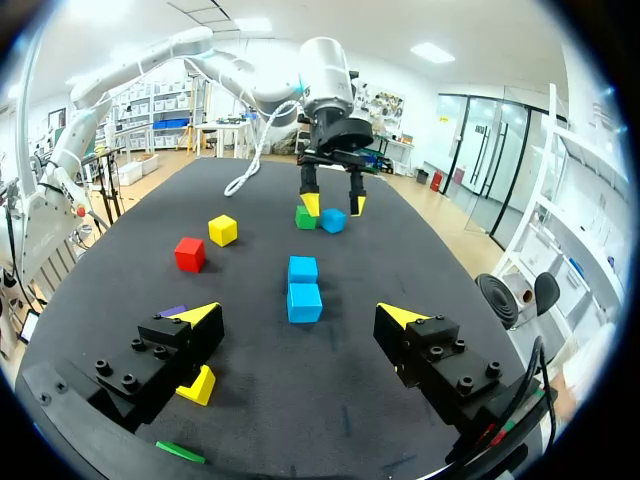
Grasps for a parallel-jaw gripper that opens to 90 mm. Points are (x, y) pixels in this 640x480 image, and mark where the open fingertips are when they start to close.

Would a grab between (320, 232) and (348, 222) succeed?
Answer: Yes

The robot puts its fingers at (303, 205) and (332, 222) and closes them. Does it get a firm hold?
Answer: No

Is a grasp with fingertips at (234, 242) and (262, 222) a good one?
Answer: No

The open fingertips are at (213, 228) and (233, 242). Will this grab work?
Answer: Yes

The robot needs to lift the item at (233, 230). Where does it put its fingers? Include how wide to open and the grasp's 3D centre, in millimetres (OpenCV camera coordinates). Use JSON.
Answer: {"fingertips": [[208, 232], [230, 243]], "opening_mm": 46, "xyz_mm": [-126, 8, 288]}

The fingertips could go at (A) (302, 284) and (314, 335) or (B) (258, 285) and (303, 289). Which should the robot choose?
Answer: A

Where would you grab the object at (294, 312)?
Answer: [[278, 307], [325, 307]]

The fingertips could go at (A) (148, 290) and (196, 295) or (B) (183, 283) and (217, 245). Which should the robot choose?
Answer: B

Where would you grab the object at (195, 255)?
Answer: [[172, 252], [216, 264]]

